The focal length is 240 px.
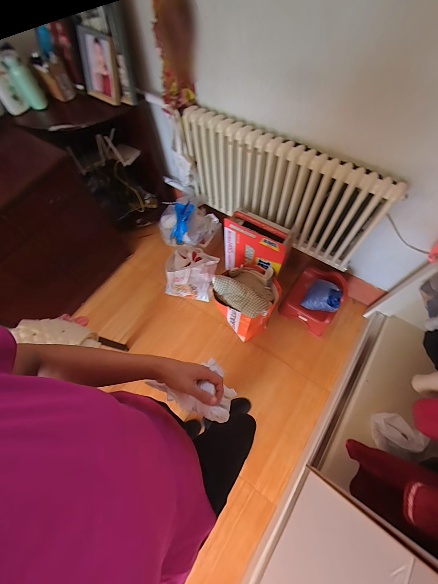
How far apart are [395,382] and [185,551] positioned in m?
1.17

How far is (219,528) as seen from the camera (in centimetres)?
103.9

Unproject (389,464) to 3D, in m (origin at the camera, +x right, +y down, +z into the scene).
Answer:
(0.529, 0.536, 0.725)

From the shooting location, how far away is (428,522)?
0.47 metres

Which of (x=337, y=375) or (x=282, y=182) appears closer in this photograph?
(x=282, y=182)

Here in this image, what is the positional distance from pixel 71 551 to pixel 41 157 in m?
1.39

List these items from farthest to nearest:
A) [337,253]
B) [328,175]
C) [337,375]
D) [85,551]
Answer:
[337,375], [337,253], [328,175], [85,551]

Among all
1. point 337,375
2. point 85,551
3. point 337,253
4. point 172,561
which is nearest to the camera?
point 85,551

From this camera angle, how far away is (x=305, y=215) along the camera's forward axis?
1.14 m

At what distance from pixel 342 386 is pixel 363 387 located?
0.10 m

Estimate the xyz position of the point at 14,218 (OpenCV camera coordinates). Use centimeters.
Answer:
(-83.1, -29.7, 100.7)

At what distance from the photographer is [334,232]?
111.4cm

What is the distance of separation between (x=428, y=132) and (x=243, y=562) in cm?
234.9

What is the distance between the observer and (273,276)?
1.33m

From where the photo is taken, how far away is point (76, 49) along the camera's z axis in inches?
40.98

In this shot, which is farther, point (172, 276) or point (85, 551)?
point (172, 276)

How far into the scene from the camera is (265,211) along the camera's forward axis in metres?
1.26

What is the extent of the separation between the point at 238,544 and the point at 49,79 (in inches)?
85.97

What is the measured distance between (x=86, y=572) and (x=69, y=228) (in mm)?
1415

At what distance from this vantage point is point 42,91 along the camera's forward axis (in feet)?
3.62

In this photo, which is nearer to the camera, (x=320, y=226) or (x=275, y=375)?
(x=320, y=226)

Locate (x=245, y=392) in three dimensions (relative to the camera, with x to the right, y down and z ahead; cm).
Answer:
(15.0, 56.5, 133.9)

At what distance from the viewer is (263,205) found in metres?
1.22
